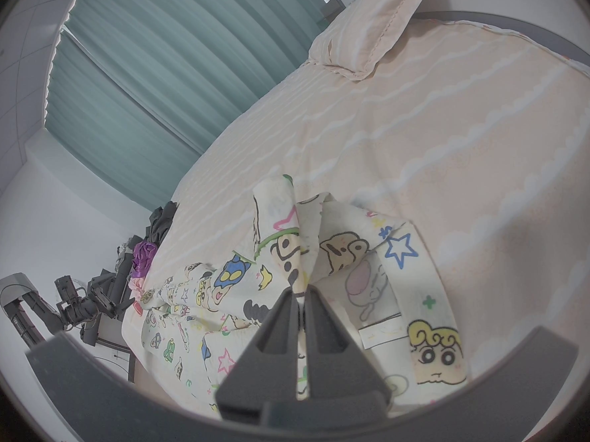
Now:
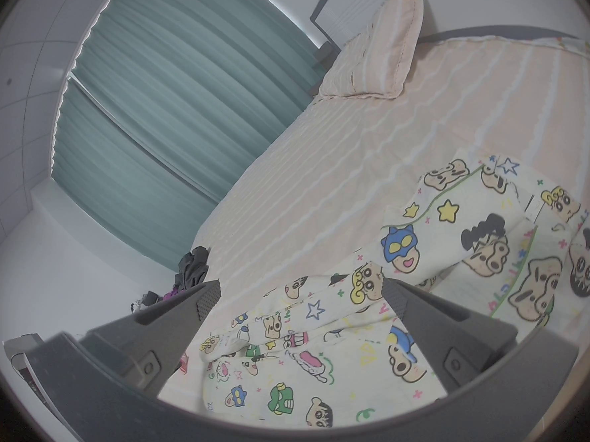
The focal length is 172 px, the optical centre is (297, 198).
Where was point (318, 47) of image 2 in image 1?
[326, 1]
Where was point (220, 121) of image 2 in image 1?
[208, 71]
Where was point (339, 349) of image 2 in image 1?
[192, 331]
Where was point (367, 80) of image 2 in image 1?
[340, 52]
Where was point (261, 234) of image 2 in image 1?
[204, 205]
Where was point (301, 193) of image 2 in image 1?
[238, 174]
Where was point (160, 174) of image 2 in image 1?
[147, 122]
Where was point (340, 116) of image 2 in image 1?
[307, 90]
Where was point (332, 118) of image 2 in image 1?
[301, 89]
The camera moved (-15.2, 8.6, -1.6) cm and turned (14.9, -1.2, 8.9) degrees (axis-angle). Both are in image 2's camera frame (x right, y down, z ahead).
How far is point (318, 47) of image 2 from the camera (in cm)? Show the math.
Same point in image 1: (326, 1)
Lens distortion: too large to triangulate
Estimated depth: about 117.4 cm
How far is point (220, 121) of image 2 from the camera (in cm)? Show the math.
Same point in image 1: (208, 71)
Lens distortion: too large to triangulate
Estimated depth: about 137.2 cm
